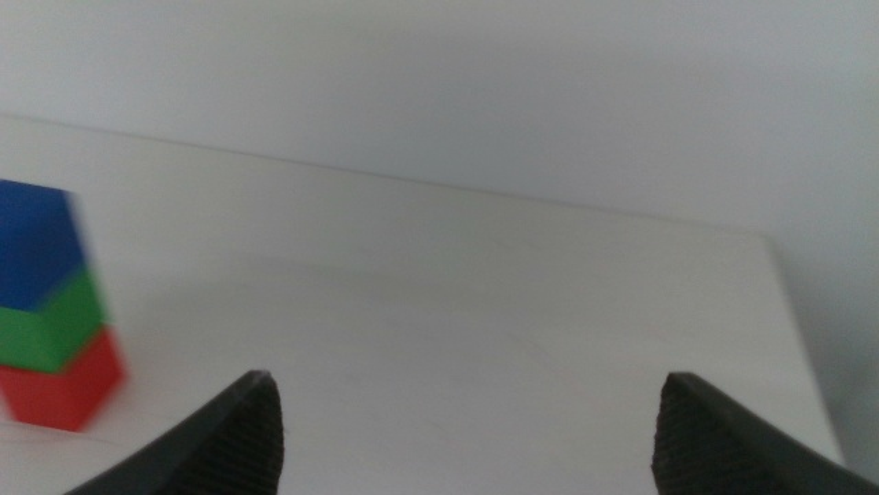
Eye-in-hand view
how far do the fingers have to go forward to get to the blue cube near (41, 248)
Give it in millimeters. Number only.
209

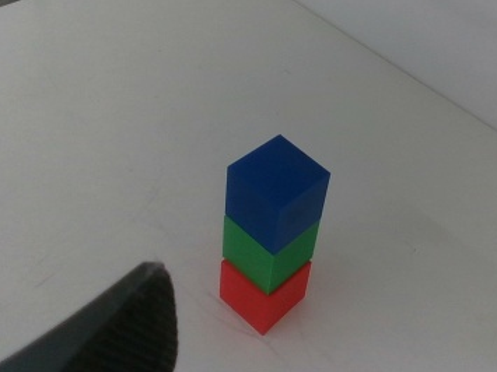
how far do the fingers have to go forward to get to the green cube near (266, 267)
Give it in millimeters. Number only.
284

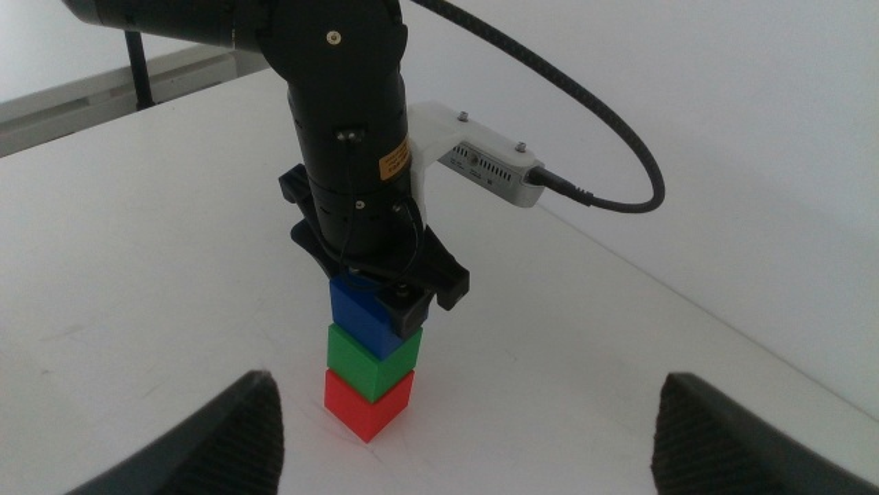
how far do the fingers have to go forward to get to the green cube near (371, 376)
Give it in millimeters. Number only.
282

